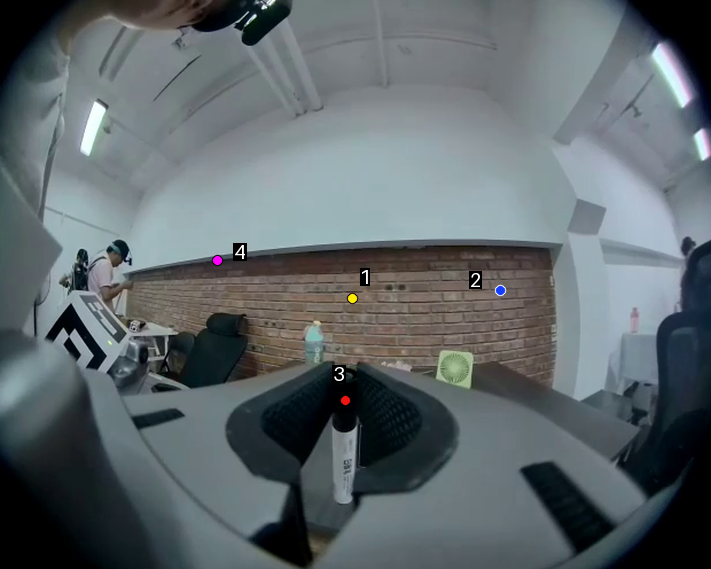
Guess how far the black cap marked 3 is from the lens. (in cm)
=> 10.0
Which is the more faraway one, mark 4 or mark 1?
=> mark 4
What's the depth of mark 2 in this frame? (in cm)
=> 84.9
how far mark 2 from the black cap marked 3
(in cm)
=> 113.8
